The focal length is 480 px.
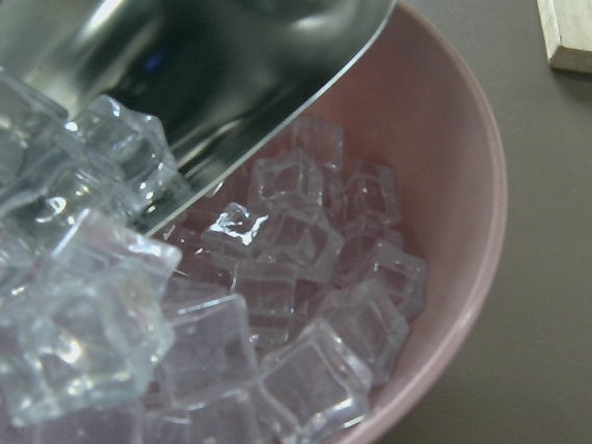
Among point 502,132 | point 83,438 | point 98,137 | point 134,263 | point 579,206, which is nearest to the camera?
point 83,438

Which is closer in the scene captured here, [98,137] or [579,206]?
[98,137]

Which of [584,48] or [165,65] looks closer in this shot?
[165,65]

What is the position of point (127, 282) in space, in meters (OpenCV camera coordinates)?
(-0.043, 0.015, 0.124)

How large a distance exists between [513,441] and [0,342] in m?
0.181

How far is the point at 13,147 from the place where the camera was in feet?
0.488

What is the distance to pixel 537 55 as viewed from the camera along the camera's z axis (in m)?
0.304

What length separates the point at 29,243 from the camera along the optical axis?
13.3 centimetres

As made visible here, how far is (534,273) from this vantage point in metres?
0.225

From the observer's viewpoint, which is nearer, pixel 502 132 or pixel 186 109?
pixel 186 109

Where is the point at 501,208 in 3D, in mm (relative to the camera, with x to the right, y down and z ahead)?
(53, -4, 124)

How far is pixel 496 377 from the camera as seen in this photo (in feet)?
0.656

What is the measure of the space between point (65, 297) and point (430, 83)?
13.2 centimetres

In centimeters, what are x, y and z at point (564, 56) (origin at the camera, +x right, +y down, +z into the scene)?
(16.2, -10.0, 28.7)

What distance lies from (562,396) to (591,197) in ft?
0.360

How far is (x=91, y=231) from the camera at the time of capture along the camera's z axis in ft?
0.437

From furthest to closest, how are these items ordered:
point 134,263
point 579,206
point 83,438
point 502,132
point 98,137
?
1. point 502,132
2. point 579,206
3. point 98,137
4. point 134,263
5. point 83,438

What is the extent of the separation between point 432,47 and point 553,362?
0.142m

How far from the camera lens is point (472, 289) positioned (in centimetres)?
11.4

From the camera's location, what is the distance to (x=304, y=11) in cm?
15.1

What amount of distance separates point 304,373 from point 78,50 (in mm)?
128

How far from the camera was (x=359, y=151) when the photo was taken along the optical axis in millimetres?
205

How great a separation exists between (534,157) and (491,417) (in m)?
0.144
